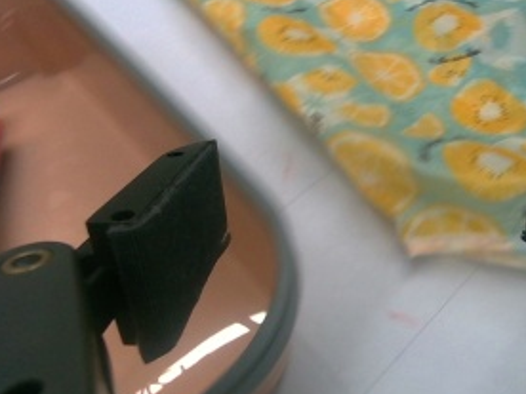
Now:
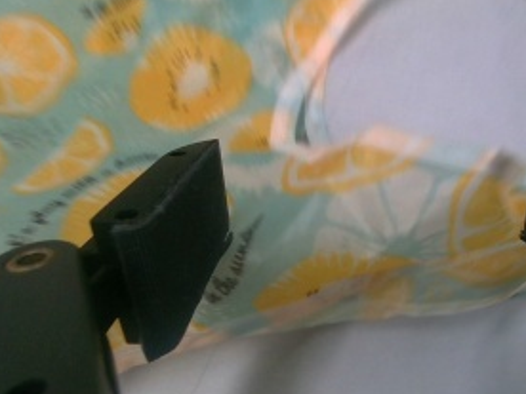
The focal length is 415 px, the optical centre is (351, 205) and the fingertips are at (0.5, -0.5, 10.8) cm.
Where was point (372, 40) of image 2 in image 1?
out of view
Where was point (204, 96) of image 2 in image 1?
[497, 121]
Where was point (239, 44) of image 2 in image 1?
[521, 101]
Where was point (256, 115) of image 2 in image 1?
out of view
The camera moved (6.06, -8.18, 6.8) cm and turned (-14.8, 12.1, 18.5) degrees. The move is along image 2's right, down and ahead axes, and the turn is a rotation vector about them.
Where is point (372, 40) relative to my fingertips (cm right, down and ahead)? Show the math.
In image 1: out of view, so can't triangulate
Depth by eye ≈ 17.9 cm
Right of the camera = (x − centre x) × depth / focal length = (372 − 351) × 17.9 / 415 = 0.9 cm
Down from the camera = (y − centre y) × depth / focal length = (40 − 205) × 17.9 / 415 = -7.1 cm
From the fingertips = (right, down, depth) − fingertips = (0.9, -7.1, 17.9) − (0.5, -0.5, 10.8) = (0.4, -6.6, 7.1) cm
Between the fingers? no
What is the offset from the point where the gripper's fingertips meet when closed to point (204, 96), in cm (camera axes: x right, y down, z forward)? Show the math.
In image 1: (497, 121)
Lens distortion: small
With the camera's turn undone = (497, 121) rotated by (14.8, -12.1, -18.5) degrees = (361, -23)
Disparity in x = 361 − 204 = 157 px
Pixels from centre = 361 − 351 = 10 px
Depth = (focal length × move right − pixels from centre × move ahead) / disparity = (415 × 6.06 − 10 × 6.8) / 157 = (2514.9 − 68) / 157 = 2446.9 / 157 = 15.6 cm
Right of the camera = (x − centre x) × depth / focal length = (204 − 351) × 15.6 / 415 = -5.5 cm
Down from the camera = (y − centre y) × depth / focal length = (96 − 205) × 15.6 / 415 = -4.1 cm
From the fingertips = (right, down, depth) − fingertips = (-5.5, -4.1, 15.6) − (0.5, -0.5, 10.8) = (-6.0, -3.6, 4.8) cm
Between the fingers? no
